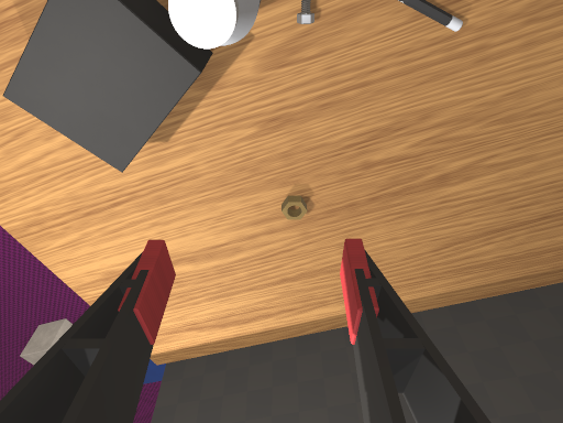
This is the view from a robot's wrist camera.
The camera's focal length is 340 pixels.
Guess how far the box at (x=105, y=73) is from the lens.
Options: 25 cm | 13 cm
25 cm

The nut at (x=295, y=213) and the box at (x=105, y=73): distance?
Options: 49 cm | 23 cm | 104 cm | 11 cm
23 cm

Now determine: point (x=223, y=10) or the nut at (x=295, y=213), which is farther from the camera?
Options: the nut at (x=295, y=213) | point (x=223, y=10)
the nut at (x=295, y=213)

